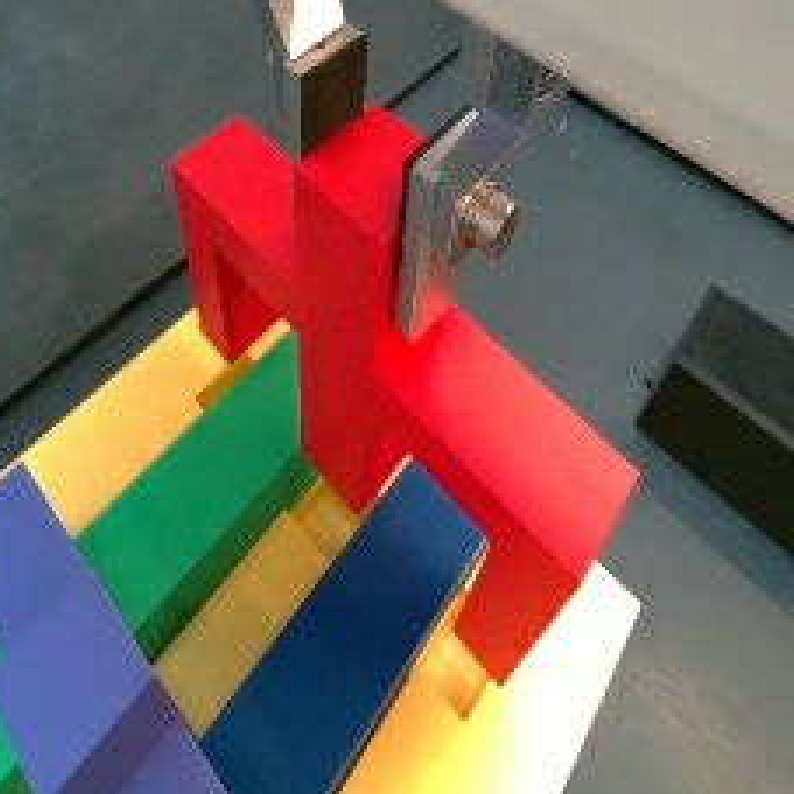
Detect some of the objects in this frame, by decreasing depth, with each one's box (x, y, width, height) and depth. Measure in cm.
- black block: [637, 287, 157, 266]; 29.2 cm
- yellow board: [199, 322, 88, 87]; 28.3 cm
- yellow board: [294, 483, 73, 77]; 26.8 cm
- yellow board: [154, 514, 175, 221]; 20.8 cm
- green block: [80, 336, 235, 325]; 20.3 cm

